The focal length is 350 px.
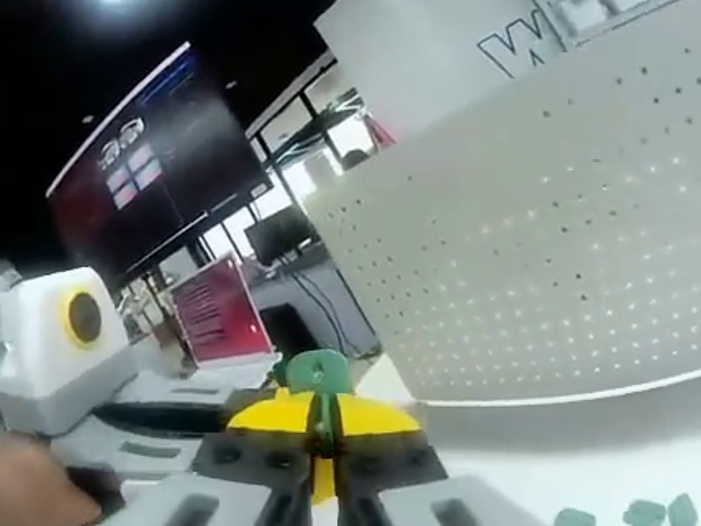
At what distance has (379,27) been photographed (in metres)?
2.322

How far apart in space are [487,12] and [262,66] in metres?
2.284

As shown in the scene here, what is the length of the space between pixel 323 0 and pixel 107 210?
2.790m

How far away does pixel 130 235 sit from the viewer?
2.127 ft

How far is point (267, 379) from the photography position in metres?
0.659

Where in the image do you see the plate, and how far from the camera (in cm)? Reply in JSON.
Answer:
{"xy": [593, 240], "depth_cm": 26.5}

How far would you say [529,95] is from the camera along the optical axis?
0.240m

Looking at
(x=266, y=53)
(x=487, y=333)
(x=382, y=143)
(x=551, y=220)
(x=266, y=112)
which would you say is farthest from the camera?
(x=266, y=112)

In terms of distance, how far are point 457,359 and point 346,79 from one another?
12.439 feet

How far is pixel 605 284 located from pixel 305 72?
4140mm

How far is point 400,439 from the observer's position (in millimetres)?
79

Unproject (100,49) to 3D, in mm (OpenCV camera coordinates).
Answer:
(-1683, -1428, 1559)

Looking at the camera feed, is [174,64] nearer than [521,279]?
No

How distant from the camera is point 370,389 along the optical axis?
0.646 m

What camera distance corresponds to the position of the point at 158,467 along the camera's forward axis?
93 millimetres

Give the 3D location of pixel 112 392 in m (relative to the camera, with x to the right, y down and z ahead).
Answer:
(-0.111, 0.065, 0.128)

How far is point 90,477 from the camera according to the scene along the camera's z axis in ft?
0.284

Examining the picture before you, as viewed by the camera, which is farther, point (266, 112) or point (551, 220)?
point (266, 112)
